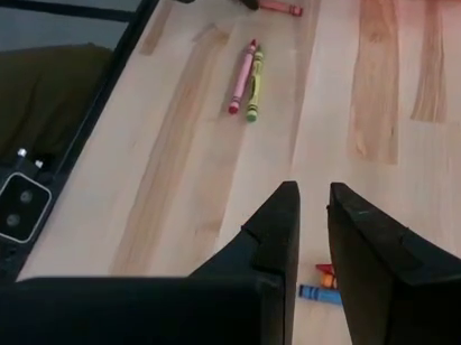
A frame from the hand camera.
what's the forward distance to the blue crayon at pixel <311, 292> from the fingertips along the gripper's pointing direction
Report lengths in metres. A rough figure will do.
about 0.10 metres
